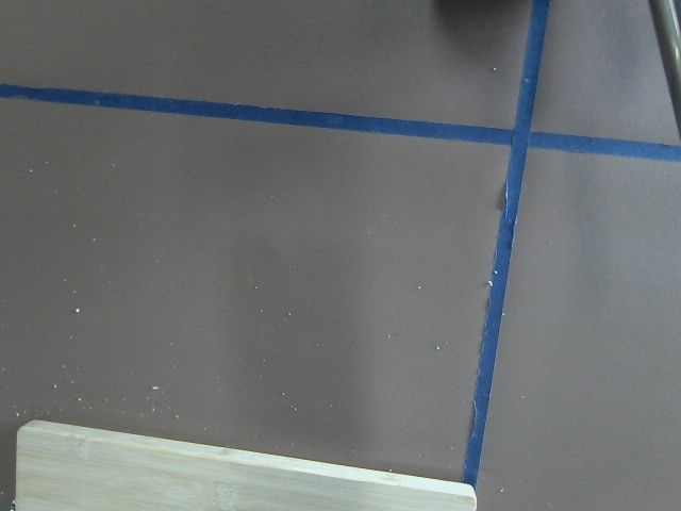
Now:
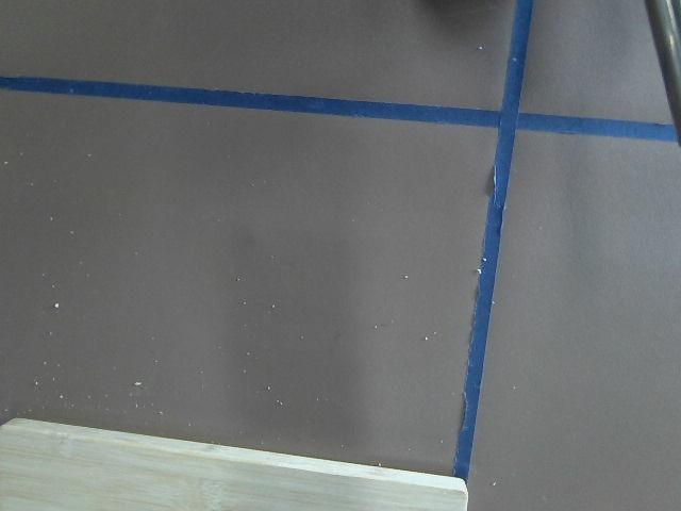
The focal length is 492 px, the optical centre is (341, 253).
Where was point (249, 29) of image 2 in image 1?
[271, 46]
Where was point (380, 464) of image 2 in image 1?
[390, 470]
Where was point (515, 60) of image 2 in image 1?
[528, 81]
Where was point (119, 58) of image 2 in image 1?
[145, 71]
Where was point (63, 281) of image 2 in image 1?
[84, 287]
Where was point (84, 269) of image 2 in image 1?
[105, 276]
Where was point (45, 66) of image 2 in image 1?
[72, 78]
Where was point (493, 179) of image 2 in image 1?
[504, 195]
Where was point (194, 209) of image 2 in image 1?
[214, 219]
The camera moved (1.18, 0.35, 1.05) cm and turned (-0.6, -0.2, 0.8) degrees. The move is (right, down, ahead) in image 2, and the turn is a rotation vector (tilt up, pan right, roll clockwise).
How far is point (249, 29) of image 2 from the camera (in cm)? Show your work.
In image 1: (271, 46)
Lens distortion: small
Without the rotation = (271, 46) rotated by (0.6, 0.2, -0.8) degrees = (270, 41)
Shift in x = 270 - 249 = 21 px
Pixels from centre = 270 - 341 = -71 px
Depth = (focal length * move right - pixels from centre * move ahead) / shift = (492 * 1.18 - (-71) * 1.05) / 21 = (580.56 - (-74.55)) / 21 = 655.11 / 21 = 31.2 cm
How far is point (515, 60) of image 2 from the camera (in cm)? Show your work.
In image 1: (528, 81)
Lens distortion: small
Without the rotation = (528, 81) rotated by (0.6, 0.2, -0.8) degrees = (528, 72)
Shift in x = 528 - 515 = 13 px
Pixels from centre = 528 - 341 = 187 px
Depth = (focal length * move right - pixels from centre * move ahead) / shift = (492 * 1.18 - 187 * 1.05) / 13 = (580.56 - 196.35) / 13 = 384.21 / 13 = 29.6 cm
